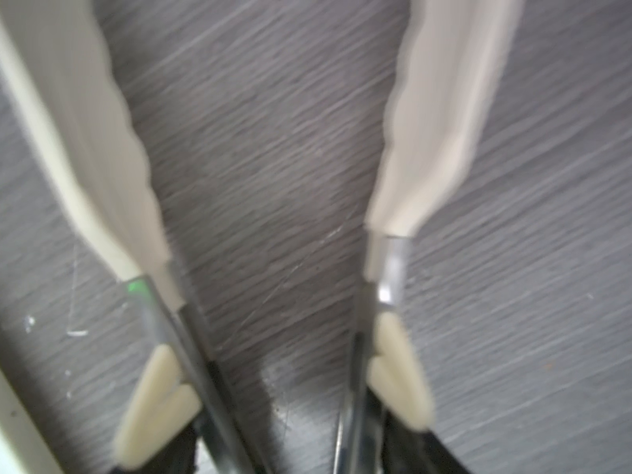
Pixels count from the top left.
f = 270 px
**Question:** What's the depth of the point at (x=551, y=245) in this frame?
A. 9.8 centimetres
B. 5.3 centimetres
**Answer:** A. 9.8 centimetres

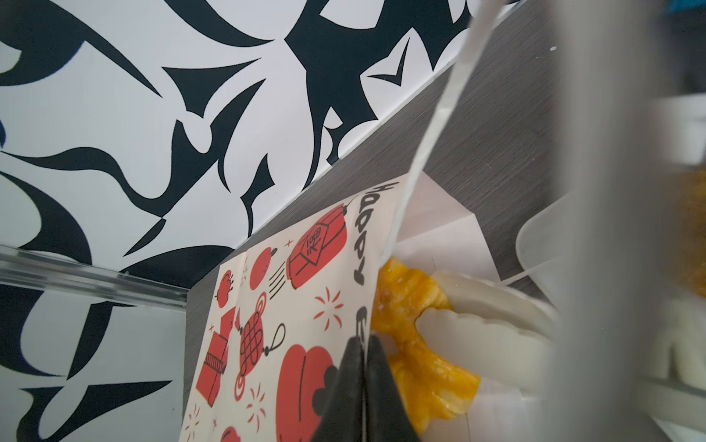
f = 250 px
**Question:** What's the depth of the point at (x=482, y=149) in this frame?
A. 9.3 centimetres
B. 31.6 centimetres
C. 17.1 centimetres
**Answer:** B. 31.6 centimetres

